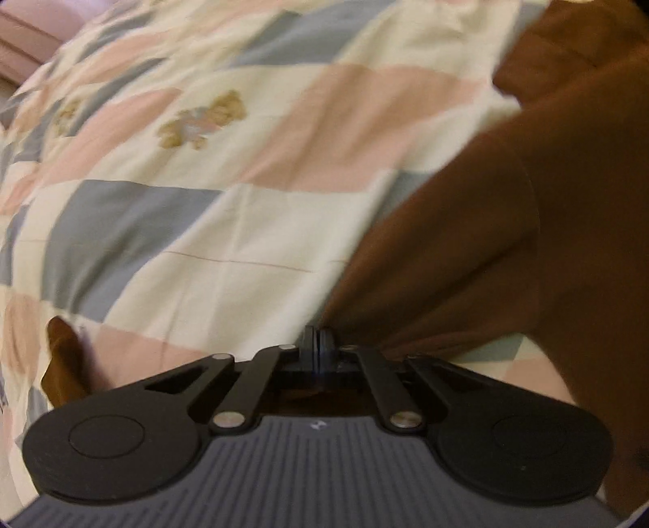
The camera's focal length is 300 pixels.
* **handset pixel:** not in the image
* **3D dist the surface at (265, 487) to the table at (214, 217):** not in the image
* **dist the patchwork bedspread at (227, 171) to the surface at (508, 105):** 211 millimeters
